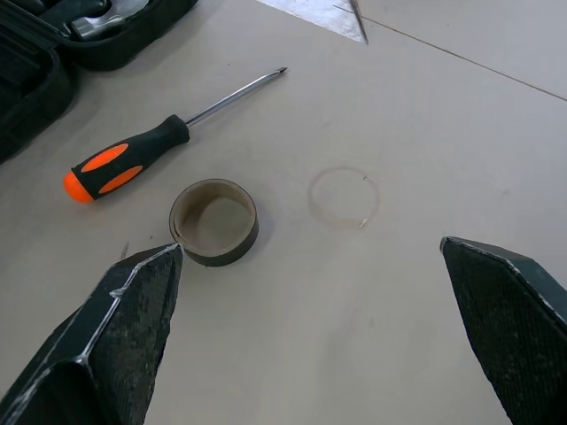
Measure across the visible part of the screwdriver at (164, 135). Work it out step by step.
Physical span: about 15.9 cm
Opposite edges: (68, 193), (267, 74)
Span in pixels = sqrt((267 - 68)^2 + (193 - 74)^2) = 232 px
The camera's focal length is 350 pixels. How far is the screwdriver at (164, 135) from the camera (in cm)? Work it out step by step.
Depth = focal length * physical span / span in pixels = 350 * 15.9 / 232 = 24.0 cm
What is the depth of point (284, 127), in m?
0.24
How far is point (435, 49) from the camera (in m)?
0.27
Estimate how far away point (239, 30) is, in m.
0.28
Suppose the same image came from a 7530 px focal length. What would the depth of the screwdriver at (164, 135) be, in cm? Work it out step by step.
Depth = focal length * physical span / span in pixels = 7530 * 15.9 / 232 = 516.1 cm
